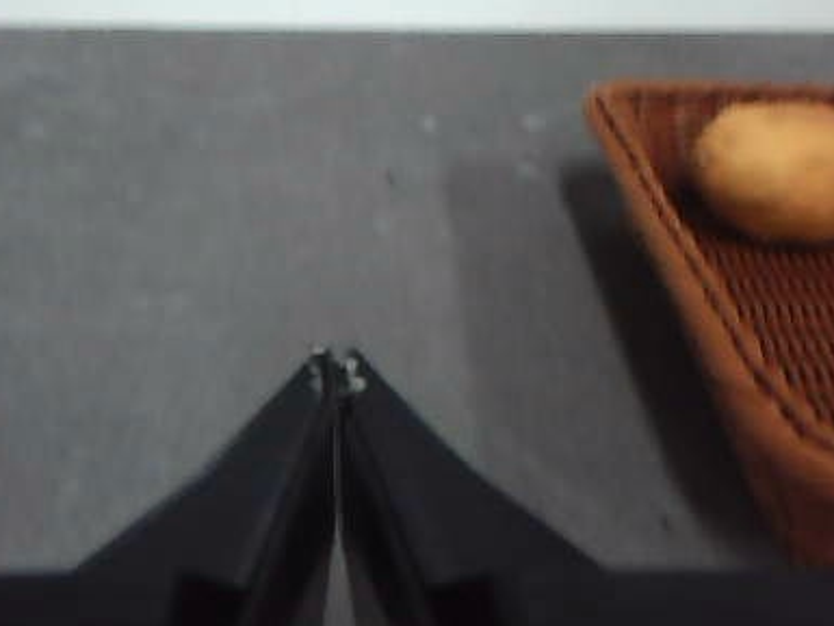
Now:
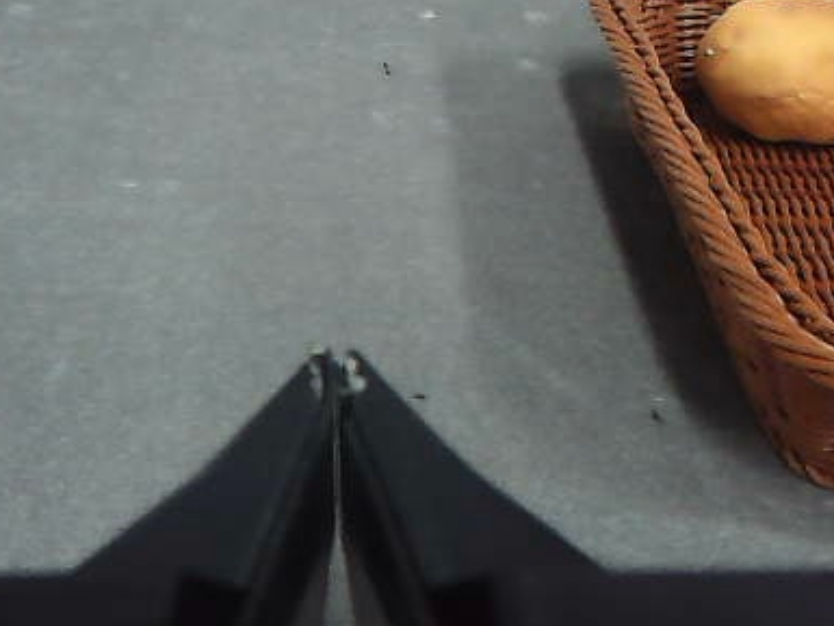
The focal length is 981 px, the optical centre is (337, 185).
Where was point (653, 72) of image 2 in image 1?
[646, 179]
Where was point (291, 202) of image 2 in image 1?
[298, 314]
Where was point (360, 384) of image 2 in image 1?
on the gripper
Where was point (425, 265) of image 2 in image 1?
[431, 374]
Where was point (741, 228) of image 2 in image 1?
[736, 333]
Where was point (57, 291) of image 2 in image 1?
[69, 410]
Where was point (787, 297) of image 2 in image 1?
[783, 403]
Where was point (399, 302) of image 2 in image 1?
hidden
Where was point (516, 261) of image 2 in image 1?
[521, 368]
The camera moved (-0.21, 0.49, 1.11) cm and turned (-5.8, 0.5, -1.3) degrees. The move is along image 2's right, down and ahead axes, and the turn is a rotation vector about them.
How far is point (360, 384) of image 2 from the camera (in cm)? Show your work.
In image 1: it moves with the camera, so can't triangulate
Depth by eye ≈ 12.0 cm
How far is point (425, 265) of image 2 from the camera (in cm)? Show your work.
In image 1: (431, 374)
Lens distortion: small
With the camera's turn undone = (431, 374) rotated by (5.8, -0.5, 1.3) degrees = (418, 274)
Disparity in y = 274 - 265 = 9 px, too small to triangulate
Depth by eye ≈ 36.7 cm
